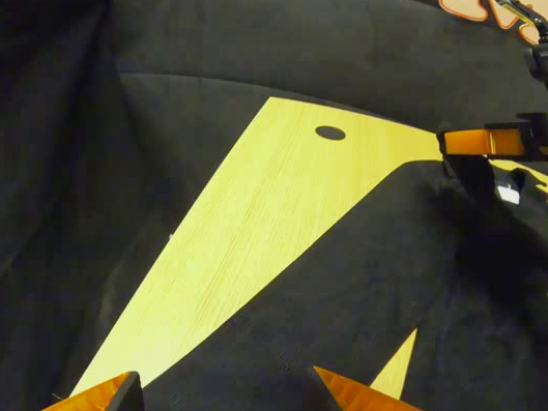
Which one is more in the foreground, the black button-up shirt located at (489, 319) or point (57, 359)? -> black button-up shirt located at (489, 319)
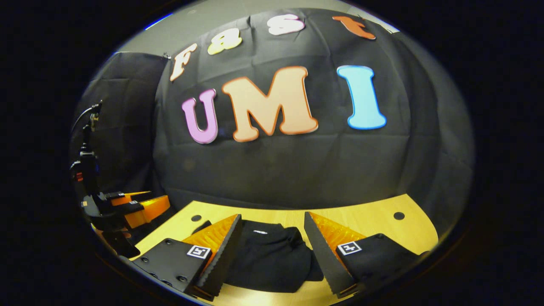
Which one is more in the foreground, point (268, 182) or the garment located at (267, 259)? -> garment located at (267, 259)
